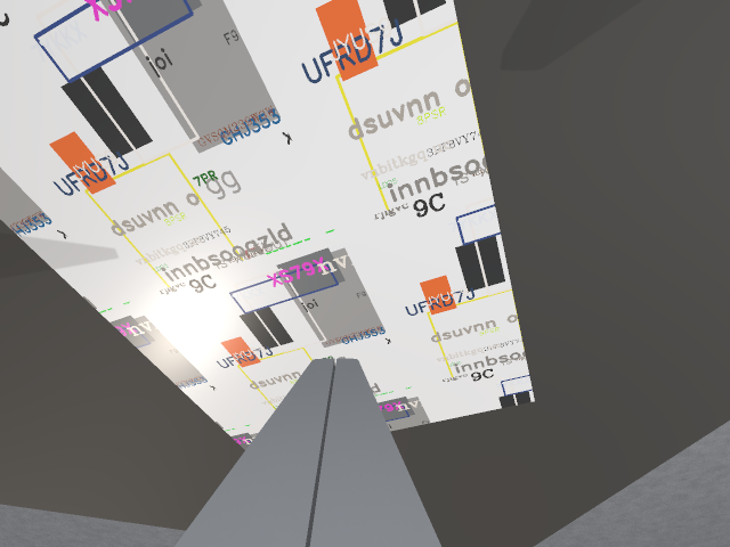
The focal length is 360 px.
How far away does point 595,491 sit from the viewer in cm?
29.7

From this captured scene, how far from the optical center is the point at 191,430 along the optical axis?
255mm

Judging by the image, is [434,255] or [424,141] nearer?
[424,141]

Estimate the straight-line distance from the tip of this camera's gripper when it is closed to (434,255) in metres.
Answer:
0.081

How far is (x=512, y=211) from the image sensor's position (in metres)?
0.156

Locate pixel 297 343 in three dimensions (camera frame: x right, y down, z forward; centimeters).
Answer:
(-3.9, 4.0, 20.4)

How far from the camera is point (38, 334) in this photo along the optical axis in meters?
0.203

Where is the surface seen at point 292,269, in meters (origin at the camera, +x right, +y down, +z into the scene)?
(-0.036, -0.002, 0.175)

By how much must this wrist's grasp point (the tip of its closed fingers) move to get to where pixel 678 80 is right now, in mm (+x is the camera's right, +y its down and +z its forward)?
(121, -97, 17)

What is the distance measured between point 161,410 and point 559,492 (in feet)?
1.053

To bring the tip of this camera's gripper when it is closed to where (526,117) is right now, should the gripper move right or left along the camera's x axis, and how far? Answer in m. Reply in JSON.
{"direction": "right", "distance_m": 0.070}

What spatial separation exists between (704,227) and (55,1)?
26.6 cm

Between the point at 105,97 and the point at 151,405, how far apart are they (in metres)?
0.194

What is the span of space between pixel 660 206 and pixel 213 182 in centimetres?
19.2

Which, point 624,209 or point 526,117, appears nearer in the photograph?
point 526,117

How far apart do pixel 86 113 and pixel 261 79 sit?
0.231 ft

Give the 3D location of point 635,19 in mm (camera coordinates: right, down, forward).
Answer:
(89, -84, 117)

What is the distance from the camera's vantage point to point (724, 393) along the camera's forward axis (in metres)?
0.223

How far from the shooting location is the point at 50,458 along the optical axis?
0.281 meters

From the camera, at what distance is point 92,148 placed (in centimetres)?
14.3

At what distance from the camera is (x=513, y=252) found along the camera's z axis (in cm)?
16.8

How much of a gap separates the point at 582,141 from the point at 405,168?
6.9 centimetres

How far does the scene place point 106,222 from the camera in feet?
0.532
